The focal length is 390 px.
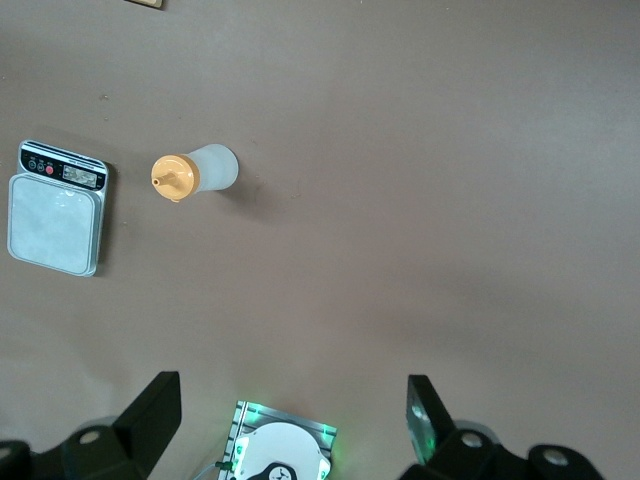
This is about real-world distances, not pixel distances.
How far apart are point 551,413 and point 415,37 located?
66.7 cm

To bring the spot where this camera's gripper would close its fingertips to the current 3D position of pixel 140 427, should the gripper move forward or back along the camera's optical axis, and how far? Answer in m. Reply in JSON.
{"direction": "back", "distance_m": 0.047}

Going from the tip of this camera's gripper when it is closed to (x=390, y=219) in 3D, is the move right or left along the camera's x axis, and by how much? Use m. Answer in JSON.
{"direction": "right", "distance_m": 0.118}

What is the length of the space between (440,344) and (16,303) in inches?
30.45

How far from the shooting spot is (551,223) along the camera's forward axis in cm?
59.2

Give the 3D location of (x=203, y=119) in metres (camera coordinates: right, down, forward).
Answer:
(-0.183, -0.188, 0.594)

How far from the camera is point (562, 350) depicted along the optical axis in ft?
2.117

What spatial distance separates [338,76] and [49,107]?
1.510ft

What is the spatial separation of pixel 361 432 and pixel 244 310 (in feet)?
1.055

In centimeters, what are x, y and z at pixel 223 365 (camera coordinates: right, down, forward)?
(-18.2, 22.8, 71.0)

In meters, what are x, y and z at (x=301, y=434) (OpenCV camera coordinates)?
(-0.039, 0.357, 0.712)

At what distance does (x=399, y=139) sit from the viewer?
1.895 ft

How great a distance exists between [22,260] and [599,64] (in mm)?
976

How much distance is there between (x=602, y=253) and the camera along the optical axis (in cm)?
59.8

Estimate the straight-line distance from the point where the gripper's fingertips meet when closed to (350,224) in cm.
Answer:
46.7

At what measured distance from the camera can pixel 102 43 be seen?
576 mm

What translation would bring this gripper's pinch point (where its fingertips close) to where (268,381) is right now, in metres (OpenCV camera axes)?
(-0.089, 0.198, 0.548)

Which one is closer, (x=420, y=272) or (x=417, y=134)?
(x=417, y=134)

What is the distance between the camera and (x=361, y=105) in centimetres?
56.9

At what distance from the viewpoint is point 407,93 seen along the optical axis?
1.836 feet

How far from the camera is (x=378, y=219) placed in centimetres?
61.3

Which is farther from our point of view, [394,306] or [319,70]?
[394,306]

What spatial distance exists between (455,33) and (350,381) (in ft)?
1.907

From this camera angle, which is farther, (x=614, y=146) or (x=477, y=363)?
(x=477, y=363)

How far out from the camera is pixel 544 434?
0.691 meters
